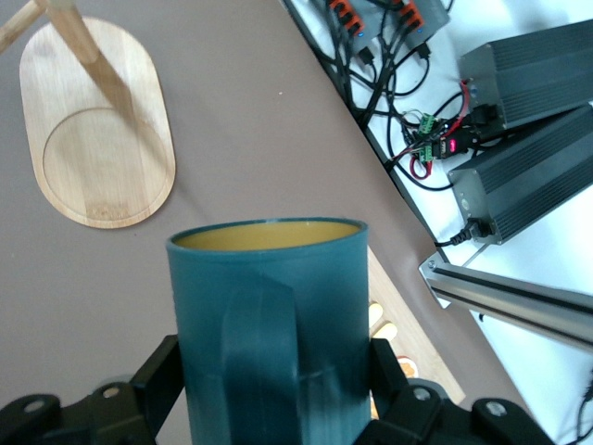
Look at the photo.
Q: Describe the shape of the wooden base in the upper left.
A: It is an elongated oval with rounded ends and a circular recess in it.
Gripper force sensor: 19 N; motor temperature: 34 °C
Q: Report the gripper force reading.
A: The gripper force reading is 19 N.
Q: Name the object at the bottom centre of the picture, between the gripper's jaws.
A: A teal mug
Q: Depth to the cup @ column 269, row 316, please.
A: 9.8 centimeters
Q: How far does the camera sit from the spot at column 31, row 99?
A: 35.6 centimeters
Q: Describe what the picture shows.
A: A black gripper is at a teal mug with a yellow interior above a grey-brown table, with a wooden stand to the left and cables and dark electronics boxes on a white surface to the right.
